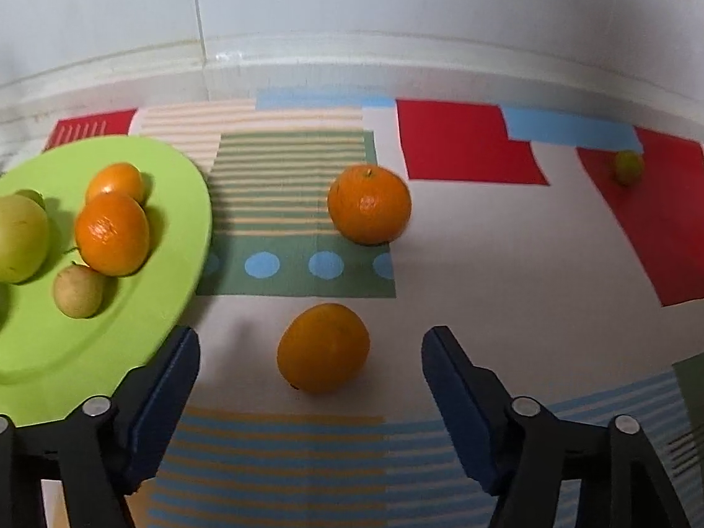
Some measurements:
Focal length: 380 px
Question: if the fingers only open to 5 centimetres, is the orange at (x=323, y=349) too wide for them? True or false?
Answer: False

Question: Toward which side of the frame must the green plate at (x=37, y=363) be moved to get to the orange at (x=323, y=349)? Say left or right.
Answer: Right

